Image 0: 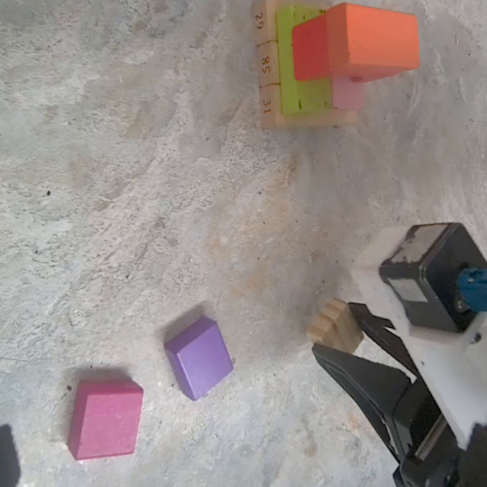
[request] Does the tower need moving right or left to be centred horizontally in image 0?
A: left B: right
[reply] A
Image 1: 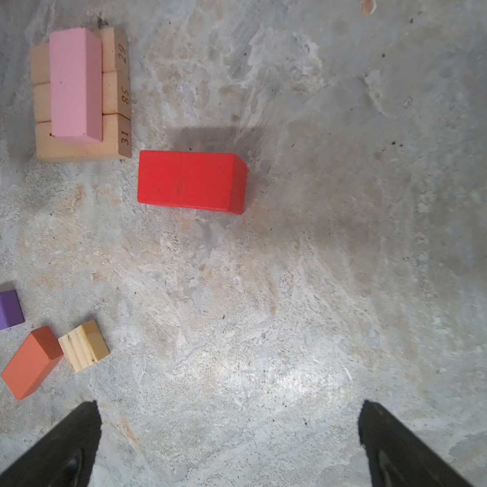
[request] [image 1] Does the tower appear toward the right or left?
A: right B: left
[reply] B
